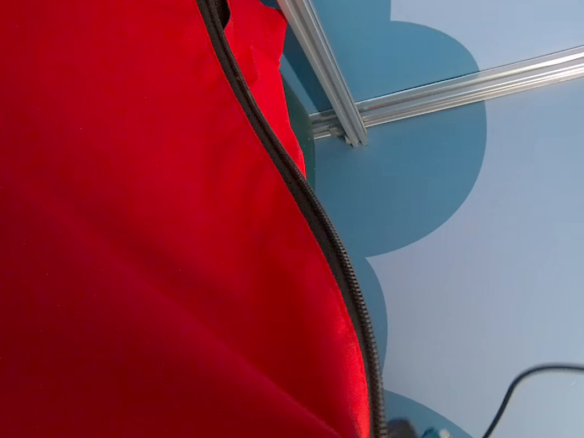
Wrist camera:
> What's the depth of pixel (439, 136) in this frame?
It's about 0.643 m away.
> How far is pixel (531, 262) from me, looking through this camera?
I'd say 0.533 m.
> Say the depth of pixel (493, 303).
Estimated at 0.547 m.
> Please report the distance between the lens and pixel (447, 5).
It's roughly 0.503 m from the lens.
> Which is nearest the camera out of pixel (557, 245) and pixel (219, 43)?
Pixel (219, 43) is closer to the camera.
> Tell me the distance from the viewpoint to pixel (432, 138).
Estimated at 0.649 m.
